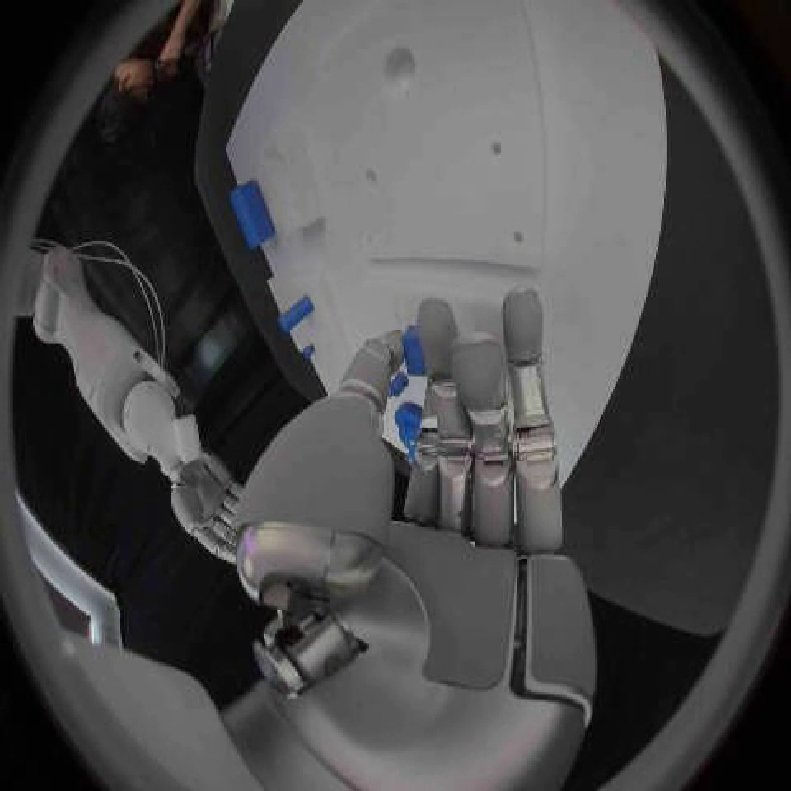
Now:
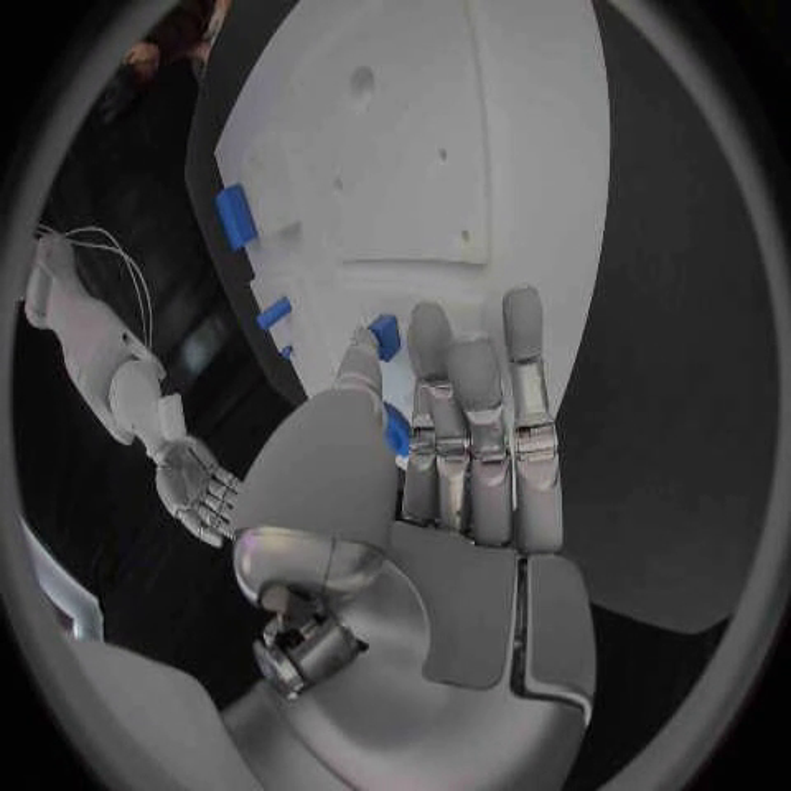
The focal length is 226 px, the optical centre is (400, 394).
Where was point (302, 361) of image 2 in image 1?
[324, 361]
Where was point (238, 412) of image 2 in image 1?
[254, 410]
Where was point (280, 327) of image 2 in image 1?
[301, 327]
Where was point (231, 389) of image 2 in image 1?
[247, 387]
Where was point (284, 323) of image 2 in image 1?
[305, 323]
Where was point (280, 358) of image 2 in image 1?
[301, 358]
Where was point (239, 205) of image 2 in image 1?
[255, 202]
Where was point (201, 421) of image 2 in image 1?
[218, 419]
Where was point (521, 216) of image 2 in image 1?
[575, 221]
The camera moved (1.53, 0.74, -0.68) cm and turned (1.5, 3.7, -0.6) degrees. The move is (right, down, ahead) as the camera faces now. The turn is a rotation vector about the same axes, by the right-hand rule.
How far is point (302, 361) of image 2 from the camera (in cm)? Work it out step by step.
Same point in image 1: (324, 361)
Lens distortion: small
Without the rotation = (324, 361) rotated by (-1.5, -3.7, 0.6) degrees = (308, 365)
Parallax in x = 308 - 302 = 6 px, too small to triangulate
Estimated depth ≈ 29.0 cm
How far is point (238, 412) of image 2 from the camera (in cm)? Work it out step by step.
Same point in image 1: (254, 410)
Lens distortion: too large to triangulate
Estimated depth ≈ 114.1 cm
